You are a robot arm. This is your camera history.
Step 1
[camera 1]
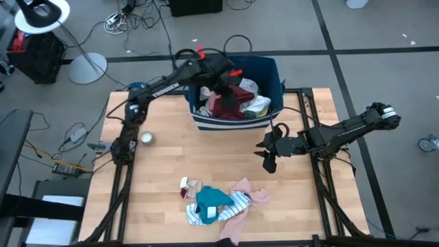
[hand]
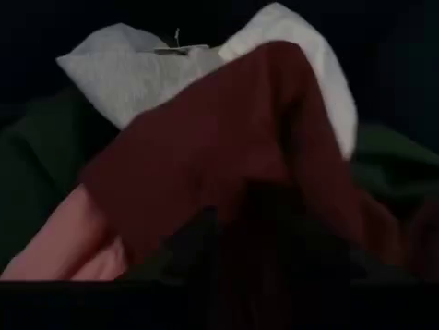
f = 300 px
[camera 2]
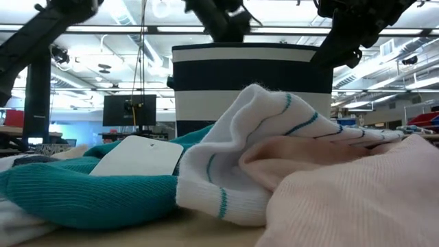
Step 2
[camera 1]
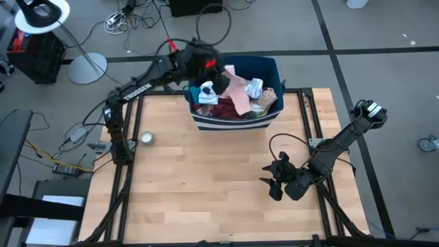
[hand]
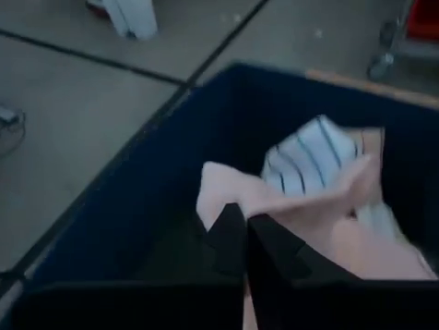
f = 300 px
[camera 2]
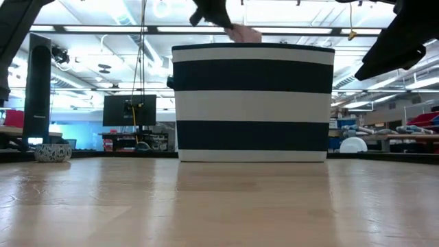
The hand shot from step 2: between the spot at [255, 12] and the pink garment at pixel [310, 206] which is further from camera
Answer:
the spot at [255, 12]
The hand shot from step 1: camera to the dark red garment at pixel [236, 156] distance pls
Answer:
10.7 cm
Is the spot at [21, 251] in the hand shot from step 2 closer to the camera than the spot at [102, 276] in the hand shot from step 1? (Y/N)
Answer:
N
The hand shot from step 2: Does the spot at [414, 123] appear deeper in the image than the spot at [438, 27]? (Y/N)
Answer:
N
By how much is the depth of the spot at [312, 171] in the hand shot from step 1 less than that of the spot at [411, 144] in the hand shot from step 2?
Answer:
20.1 cm
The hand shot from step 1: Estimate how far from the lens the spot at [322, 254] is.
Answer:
7.0 cm
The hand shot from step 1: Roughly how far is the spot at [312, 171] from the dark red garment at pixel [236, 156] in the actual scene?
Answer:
2.8 cm
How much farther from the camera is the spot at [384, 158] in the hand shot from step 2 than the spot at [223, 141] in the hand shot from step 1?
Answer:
22.5 cm
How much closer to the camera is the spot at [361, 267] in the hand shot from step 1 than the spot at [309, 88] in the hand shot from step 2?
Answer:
26.5 cm
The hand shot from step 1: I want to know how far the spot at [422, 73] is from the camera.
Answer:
17.8 cm
